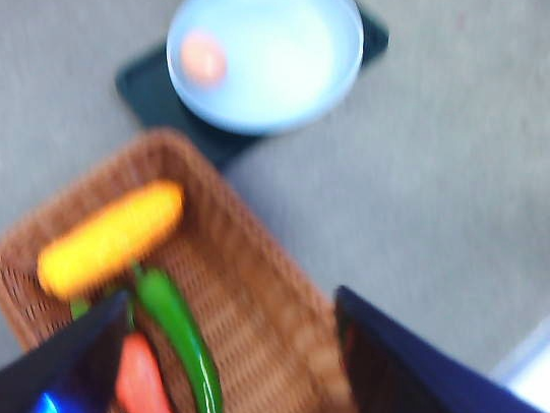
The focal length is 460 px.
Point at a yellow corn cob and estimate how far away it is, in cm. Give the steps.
Position in the image: (117, 235)
Opposite edges: (42, 287), (181, 193)
Size in pixels = √((181 − 42)² + (287 − 193)²) = 168 px
Real size ≈ 13.7 cm
Depth = focal length × real size / size in pixels = 460 × 13.7 / 168 = 37.5 cm
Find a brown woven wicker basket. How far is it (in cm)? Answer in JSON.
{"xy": [266, 323], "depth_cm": 38.9}
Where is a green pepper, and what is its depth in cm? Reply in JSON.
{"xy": [160, 296], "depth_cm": 37.2}
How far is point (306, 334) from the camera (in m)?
0.358
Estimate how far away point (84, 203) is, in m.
0.408
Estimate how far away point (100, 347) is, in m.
0.101
